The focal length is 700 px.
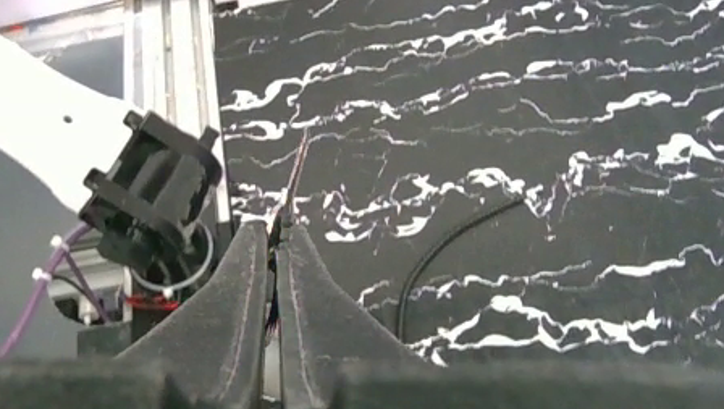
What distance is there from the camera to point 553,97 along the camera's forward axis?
1.981ft

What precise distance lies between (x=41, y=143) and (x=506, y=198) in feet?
1.122

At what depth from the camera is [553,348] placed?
0.496m

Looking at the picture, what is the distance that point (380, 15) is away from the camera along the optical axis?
667 mm

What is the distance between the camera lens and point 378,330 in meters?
0.093

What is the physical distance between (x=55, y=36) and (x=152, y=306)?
1.121 feet

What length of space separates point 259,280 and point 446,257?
0.430 m

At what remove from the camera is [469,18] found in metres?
0.656

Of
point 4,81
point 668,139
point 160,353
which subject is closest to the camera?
point 160,353

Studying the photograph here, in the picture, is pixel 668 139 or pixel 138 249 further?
pixel 668 139

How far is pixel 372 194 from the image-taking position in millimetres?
563

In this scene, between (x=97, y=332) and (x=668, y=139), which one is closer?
(x=97, y=332)

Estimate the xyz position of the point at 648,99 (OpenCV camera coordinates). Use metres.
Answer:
(0.234, -0.088, 0.599)

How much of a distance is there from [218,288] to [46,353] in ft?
1.524

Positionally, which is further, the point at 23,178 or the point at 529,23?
the point at 529,23

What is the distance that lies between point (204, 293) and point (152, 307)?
1.431 ft

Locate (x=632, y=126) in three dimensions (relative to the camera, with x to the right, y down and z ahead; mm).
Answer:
(215, -64, 586)

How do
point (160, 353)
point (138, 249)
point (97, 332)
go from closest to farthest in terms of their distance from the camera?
point (160, 353) < point (138, 249) < point (97, 332)

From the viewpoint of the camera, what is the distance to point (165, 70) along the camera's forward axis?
64.6 cm

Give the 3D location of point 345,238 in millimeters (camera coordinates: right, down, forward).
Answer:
(-15, 25, 545)

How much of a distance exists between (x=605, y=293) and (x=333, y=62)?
0.300 meters

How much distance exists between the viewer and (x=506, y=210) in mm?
552

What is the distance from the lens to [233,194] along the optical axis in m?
0.570
